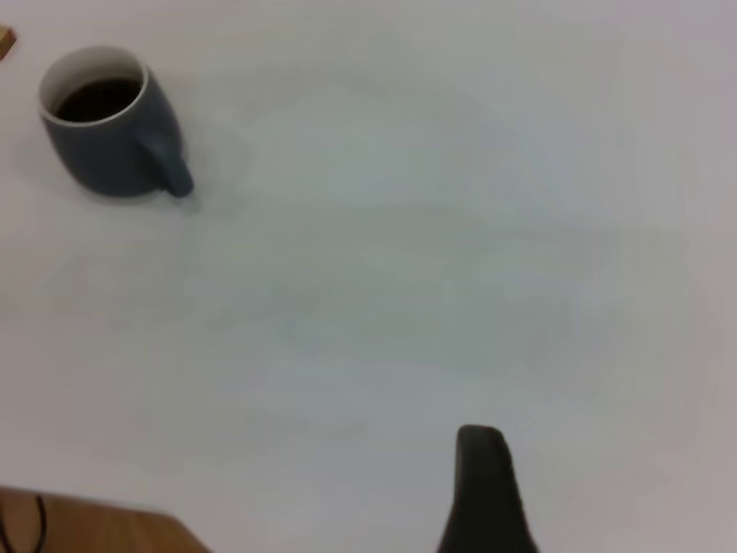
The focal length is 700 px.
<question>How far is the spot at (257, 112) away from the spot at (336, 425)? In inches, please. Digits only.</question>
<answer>11.7</answer>
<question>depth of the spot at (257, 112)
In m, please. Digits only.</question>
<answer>0.630</answer>
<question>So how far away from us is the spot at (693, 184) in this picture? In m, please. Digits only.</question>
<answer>0.601</answer>
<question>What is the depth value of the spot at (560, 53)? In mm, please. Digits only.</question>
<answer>670</answer>
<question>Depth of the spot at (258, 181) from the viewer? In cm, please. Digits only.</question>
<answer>59.4</answer>
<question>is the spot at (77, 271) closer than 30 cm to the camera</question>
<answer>Nope</answer>
